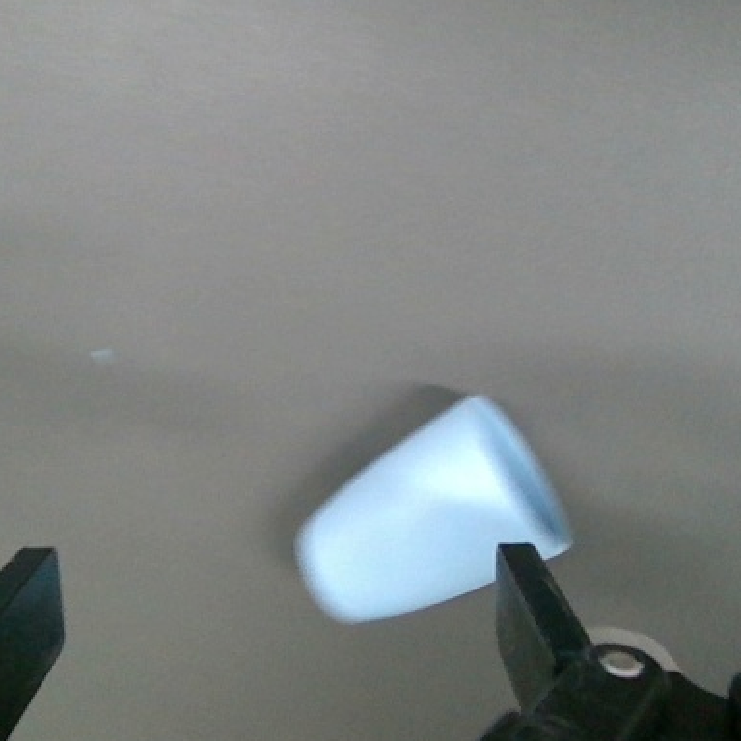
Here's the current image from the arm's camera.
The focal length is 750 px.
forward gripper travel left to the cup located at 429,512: 20.0 cm
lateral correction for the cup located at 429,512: right
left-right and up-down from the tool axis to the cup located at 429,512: right by 6.0 cm, down by 5.4 cm
